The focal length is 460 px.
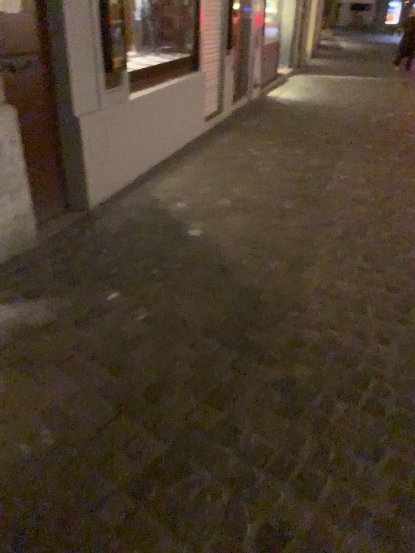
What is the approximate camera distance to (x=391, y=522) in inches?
53.3

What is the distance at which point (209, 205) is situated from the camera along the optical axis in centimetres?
345

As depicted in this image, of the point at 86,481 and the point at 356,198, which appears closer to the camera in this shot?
the point at 86,481

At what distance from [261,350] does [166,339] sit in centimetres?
42

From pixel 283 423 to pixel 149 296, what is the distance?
98cm

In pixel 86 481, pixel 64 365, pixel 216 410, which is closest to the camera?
pixel 86 481

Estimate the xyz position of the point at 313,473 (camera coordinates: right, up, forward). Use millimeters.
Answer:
(343, -650, 1486)

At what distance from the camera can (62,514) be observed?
1.33m

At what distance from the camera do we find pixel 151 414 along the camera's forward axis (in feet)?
5.46

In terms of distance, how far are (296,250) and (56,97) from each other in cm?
177

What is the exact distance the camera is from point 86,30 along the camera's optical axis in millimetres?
2863

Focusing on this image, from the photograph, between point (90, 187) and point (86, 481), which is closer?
point (86, 481)

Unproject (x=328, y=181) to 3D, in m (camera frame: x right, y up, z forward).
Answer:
(1.09, 0.80, 4.15)

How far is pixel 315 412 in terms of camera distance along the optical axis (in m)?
1.72

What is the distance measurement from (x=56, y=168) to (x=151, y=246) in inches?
34.1

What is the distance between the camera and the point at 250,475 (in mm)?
1468

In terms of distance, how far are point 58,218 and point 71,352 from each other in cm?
138

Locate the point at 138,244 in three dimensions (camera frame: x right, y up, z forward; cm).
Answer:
(-42, 16, 282)

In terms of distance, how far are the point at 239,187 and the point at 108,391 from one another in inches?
96.8

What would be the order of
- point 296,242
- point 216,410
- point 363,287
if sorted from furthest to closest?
point 296,242, point 363,287, point 216,410

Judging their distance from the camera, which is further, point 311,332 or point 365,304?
point 365,304

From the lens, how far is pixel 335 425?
5.46 ft

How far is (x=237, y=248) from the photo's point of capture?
2859mm
